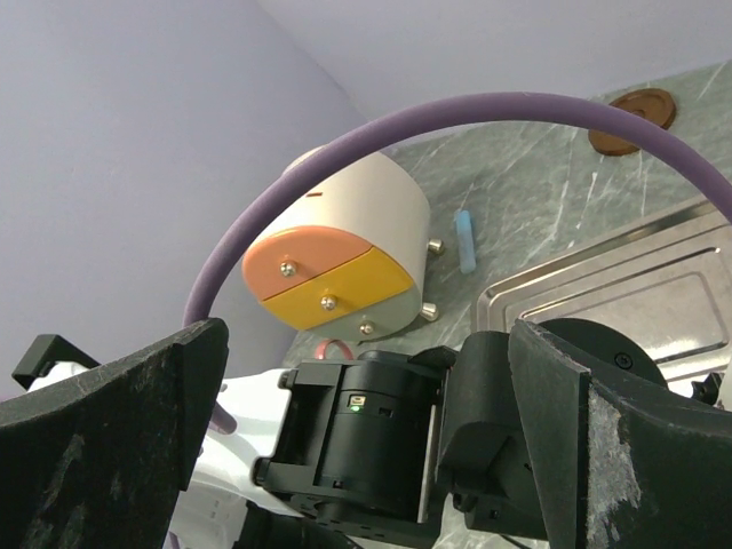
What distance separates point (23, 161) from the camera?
2.323 feet

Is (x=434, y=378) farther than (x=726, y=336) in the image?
No

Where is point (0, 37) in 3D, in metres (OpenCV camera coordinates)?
(-0.502, -0.326, 0.693)

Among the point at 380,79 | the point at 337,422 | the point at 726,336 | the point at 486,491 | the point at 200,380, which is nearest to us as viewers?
the point at 200,380

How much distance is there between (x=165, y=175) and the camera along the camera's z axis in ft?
2.705

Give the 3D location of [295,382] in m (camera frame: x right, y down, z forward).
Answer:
(-0.035, 0.054, 0.250)

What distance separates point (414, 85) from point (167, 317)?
23.74 inches

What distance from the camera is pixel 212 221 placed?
34.34 inches

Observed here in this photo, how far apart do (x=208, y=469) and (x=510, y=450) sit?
15.0 centimetres

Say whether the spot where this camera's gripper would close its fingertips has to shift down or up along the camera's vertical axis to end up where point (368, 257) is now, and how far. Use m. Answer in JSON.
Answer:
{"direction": "up", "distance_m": 0.038}

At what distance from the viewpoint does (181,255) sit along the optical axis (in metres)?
0.841

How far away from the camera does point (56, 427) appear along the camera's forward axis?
0.076 meters

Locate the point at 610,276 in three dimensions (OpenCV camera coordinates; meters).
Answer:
(0.276, 0.002, 0.549)

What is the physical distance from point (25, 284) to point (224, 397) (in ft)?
1.980

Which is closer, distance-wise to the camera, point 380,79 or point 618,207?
point 618,207

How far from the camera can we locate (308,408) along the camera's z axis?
0.805ft

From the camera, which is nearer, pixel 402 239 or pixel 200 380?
pixel 200 380

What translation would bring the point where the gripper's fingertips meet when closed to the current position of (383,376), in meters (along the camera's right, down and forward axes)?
(0.008, 0.030, 0.084)

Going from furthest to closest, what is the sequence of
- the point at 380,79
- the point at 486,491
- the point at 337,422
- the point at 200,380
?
the point at 380,79, the point at 337,422, the point at 486,491, the point at 200,380

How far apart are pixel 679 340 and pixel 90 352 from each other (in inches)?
30.45

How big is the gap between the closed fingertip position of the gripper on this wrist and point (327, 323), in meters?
0.582

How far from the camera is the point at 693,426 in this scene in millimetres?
66

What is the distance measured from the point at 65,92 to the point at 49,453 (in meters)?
0.828

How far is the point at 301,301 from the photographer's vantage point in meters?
0.688

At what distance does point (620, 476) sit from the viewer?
7.7 cm

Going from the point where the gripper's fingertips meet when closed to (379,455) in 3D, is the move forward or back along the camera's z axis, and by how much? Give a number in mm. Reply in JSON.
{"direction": "forward", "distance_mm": 66}

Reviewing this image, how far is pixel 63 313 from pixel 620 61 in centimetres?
87.8
